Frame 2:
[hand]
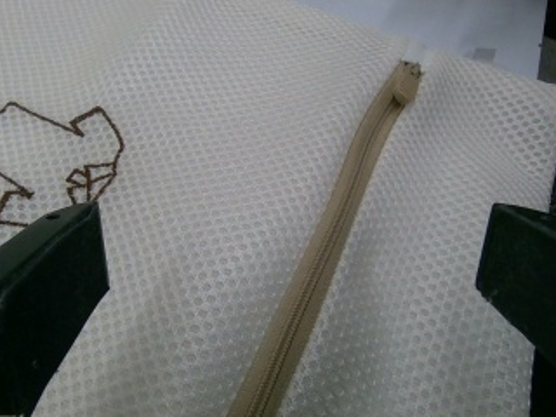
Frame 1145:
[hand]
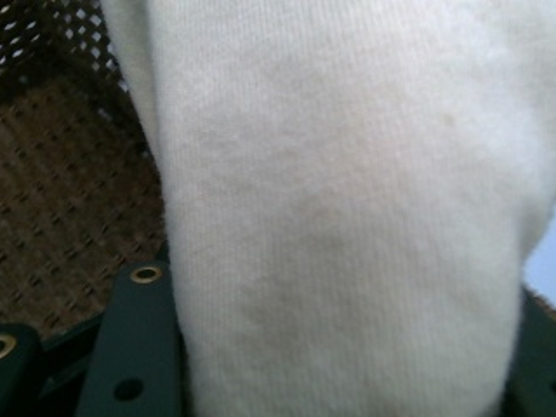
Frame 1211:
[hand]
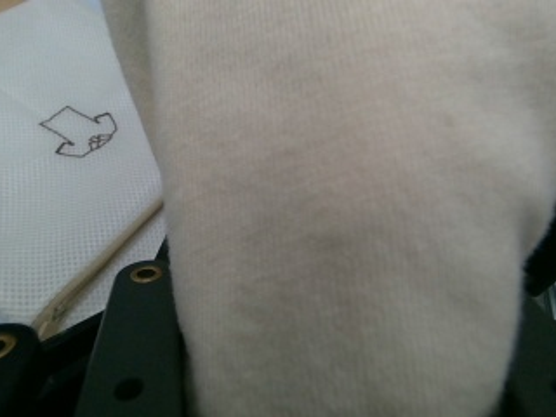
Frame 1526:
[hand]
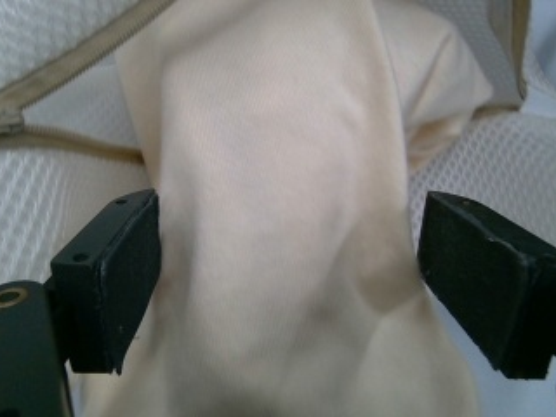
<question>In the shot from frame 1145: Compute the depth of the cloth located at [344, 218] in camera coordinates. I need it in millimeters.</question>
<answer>58</answer>
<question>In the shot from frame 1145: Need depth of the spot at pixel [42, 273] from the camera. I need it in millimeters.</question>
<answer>213</answer>
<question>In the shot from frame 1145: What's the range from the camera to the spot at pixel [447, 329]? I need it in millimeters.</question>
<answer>57</answer>
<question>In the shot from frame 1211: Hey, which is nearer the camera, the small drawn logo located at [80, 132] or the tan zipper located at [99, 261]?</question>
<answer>tan zipper</answer>
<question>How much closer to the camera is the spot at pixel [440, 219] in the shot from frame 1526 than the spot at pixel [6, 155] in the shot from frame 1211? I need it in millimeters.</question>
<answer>204</answer>
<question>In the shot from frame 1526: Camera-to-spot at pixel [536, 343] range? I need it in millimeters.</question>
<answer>72</answer>
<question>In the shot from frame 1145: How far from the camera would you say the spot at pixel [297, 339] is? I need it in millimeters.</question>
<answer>60</answer>
